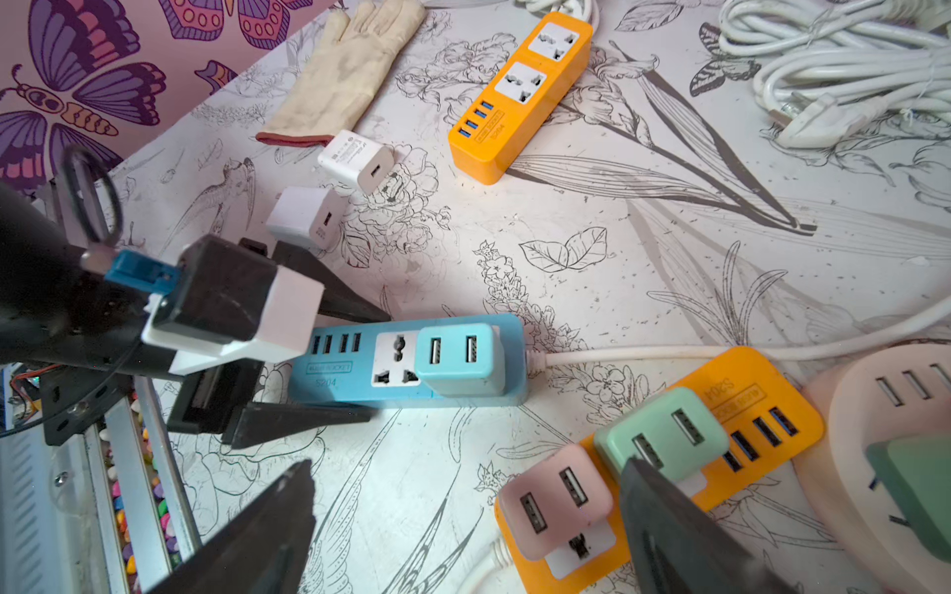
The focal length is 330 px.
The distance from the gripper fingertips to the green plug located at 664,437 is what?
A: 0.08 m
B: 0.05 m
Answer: A
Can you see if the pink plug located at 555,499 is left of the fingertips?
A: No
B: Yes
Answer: A
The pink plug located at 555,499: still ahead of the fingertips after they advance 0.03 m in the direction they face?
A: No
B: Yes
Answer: A
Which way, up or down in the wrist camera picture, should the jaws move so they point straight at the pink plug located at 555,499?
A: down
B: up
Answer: A
